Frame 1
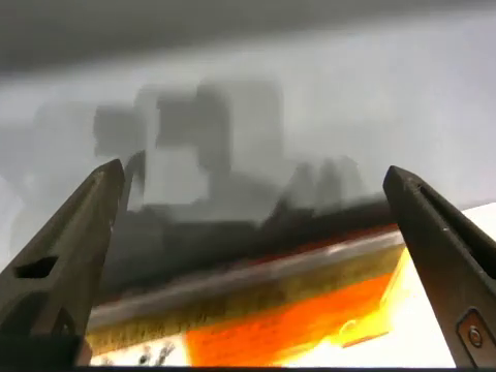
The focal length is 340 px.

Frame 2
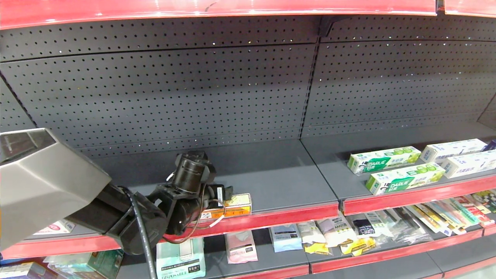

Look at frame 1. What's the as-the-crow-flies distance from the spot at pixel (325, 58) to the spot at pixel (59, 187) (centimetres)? 14.8 cm
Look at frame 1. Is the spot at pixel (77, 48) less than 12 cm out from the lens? no
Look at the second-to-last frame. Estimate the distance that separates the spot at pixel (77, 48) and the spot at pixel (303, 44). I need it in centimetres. 11.7 cm
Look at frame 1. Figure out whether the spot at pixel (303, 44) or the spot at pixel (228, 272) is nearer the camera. the spot at pixel (228, 272)
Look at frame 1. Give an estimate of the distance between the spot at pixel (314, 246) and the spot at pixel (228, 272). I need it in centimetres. 4.4 cm
